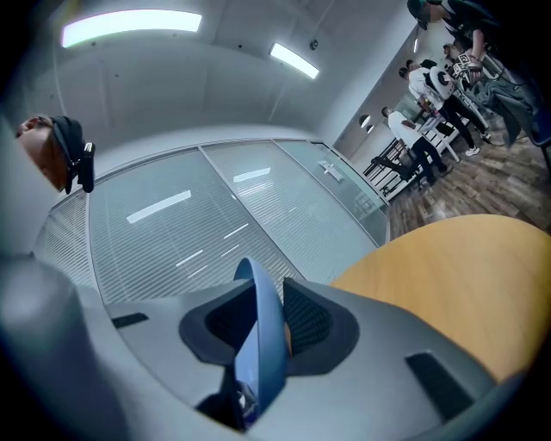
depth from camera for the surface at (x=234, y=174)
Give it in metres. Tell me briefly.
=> I'd say 1.138 m.
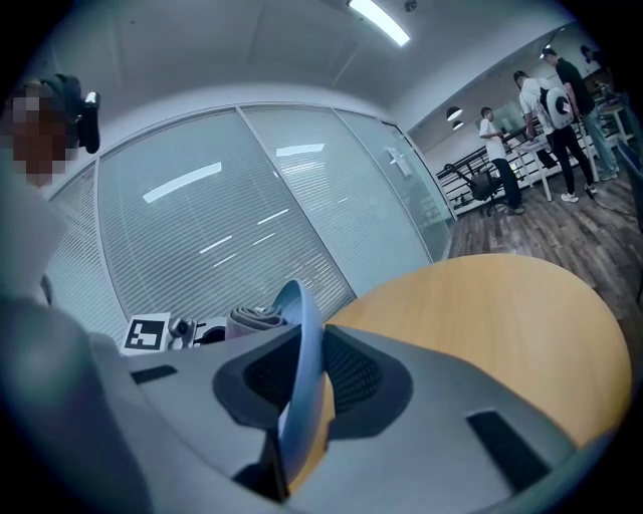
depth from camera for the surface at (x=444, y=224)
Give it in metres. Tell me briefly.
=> I'd say 2.021 m.
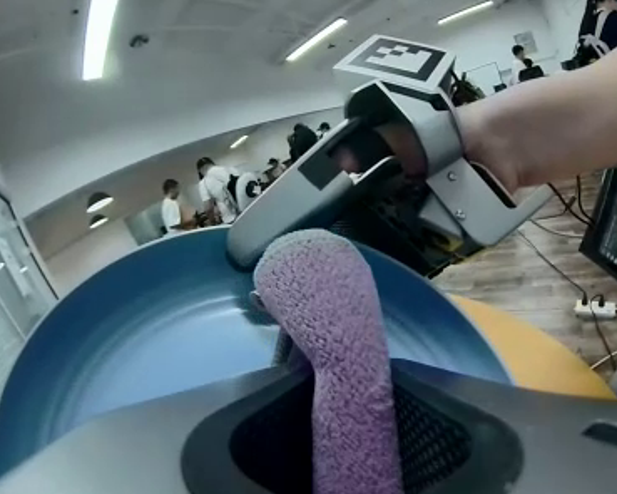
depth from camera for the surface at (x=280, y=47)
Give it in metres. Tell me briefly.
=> I'd say 4.438 m.
